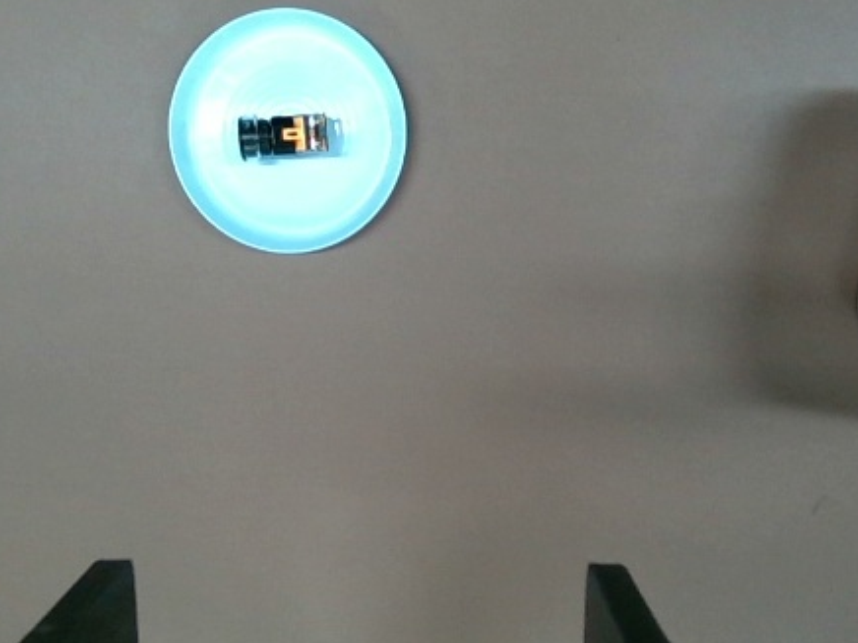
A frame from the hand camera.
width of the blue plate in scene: 183 millimeters
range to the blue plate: 586 millimeters
